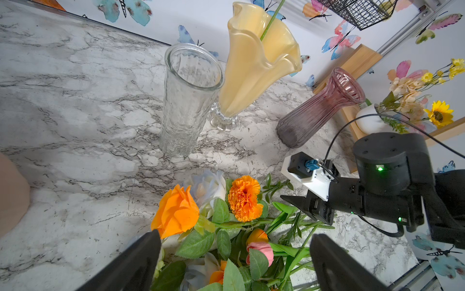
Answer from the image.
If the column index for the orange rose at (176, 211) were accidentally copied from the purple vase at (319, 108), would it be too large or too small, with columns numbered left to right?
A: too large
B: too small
A
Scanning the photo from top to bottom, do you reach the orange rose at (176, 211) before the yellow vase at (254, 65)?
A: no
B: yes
A
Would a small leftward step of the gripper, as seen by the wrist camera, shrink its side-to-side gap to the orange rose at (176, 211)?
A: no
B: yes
B
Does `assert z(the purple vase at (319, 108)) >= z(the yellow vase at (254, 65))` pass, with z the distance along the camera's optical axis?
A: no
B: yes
B
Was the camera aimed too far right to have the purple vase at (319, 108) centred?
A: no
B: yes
A
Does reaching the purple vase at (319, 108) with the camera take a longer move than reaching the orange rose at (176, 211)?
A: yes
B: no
A
